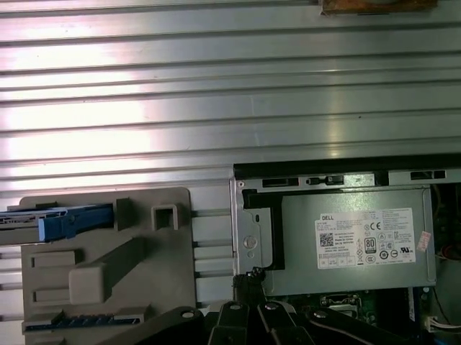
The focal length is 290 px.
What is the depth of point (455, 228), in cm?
33.8
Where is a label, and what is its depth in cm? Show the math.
Position in the image: (362, 237)
Edges: (316, 241), (413, 235)
Size in the image = sqrt((413 - 316)**2 + (241 - 235)**2) = 97 px
Physical size ~ 7.6 cm
Distance = focal length * physical size / size in the image = 290 * 7.6 / 97 = 22.7 cm
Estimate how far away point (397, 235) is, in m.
0.218
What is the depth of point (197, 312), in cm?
10.7
